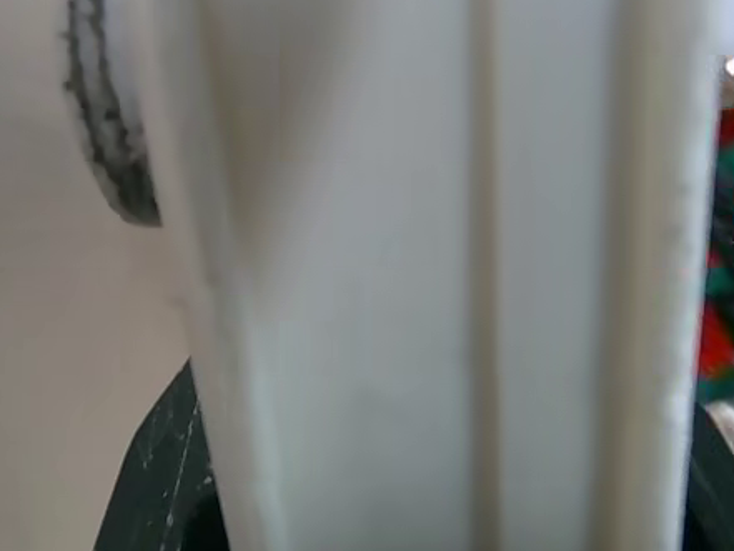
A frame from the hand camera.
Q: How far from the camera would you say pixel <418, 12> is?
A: It's roughly 0.06 m from the lens.
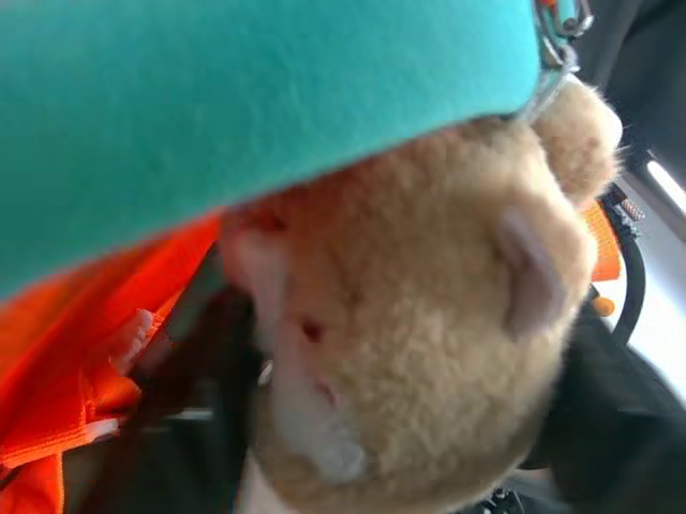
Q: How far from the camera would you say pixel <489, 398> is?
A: It's roughly 0.06 m from the lens.
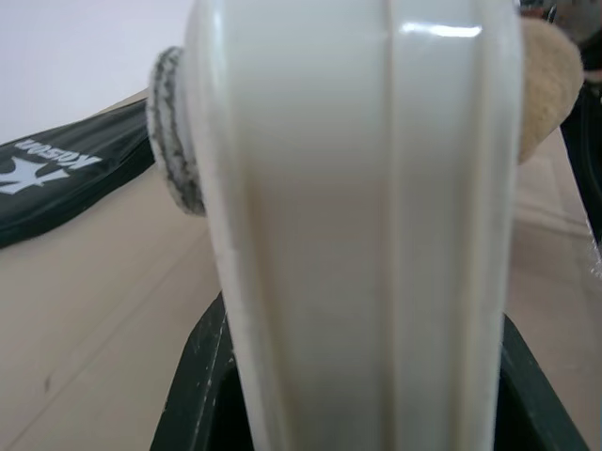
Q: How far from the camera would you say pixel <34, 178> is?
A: It's roughly 0.42 m from the lens.
